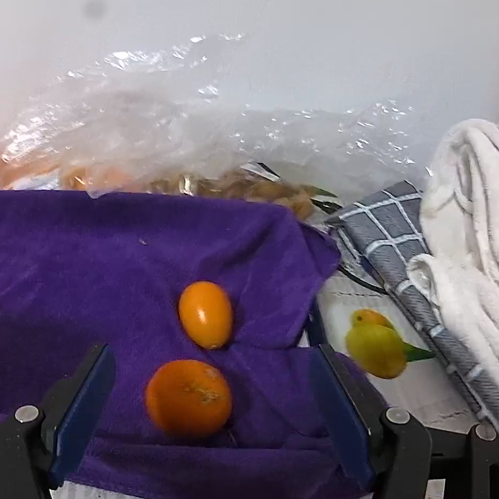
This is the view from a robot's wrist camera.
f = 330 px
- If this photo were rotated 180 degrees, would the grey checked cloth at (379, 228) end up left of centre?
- yes
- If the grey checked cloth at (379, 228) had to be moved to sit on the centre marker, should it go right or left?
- left
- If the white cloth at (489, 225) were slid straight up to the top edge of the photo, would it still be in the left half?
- no
